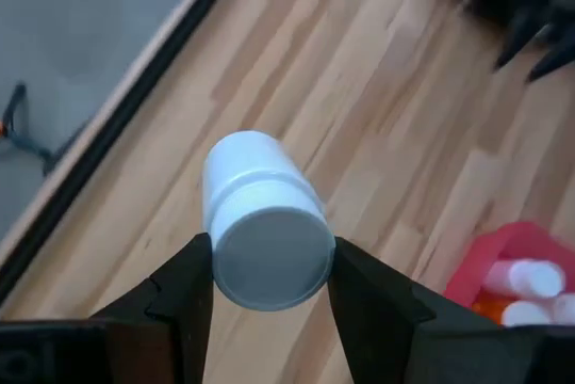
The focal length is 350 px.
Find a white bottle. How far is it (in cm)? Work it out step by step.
Pixel: (524, 277)
Endpoints: (524, 259), (524, 298)
Size in the image = 298 − 259 = 39 px
Real size ≈ 4.1 cm
Distance = focal length × real size ÷ size in the image = 350 × 4.1 ÷ 39 = 36.8 cm
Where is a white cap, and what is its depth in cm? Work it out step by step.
Pixel: (524, 313)
Endpoints: (503, 314), (548, 311)
Size in the image = √((548 − 503)² + (314 − 311)²) = 45 px
Real size ≈ 4.8 cm
Distance = focal length × real size ÷ size in the image = 350 × 4.8 ÷ 45 = 37.3 cm
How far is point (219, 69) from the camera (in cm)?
47.8
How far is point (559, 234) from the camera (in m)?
0.444
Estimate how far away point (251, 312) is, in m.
0.414
